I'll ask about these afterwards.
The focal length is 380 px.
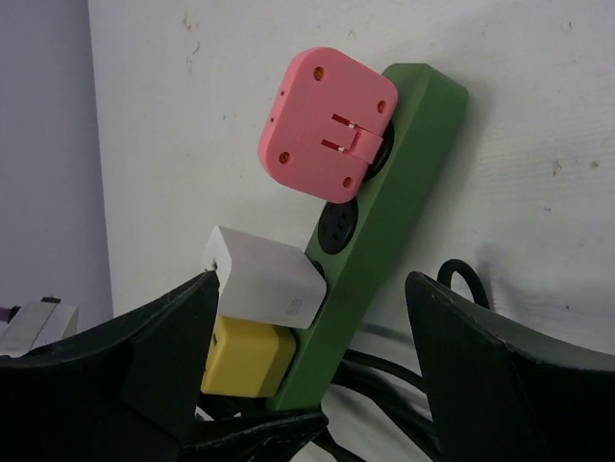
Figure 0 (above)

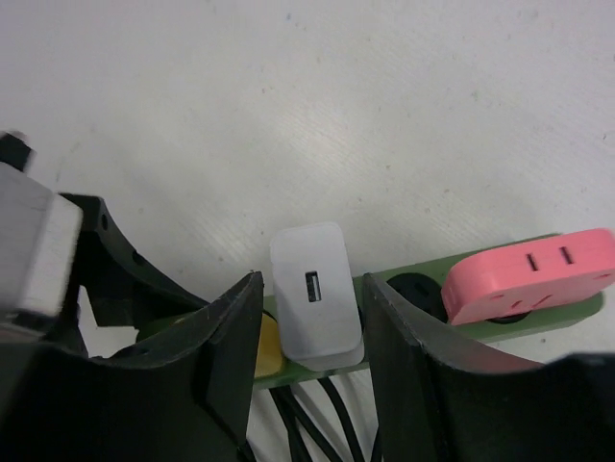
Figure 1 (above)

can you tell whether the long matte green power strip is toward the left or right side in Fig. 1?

right

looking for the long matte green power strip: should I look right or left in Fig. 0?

right

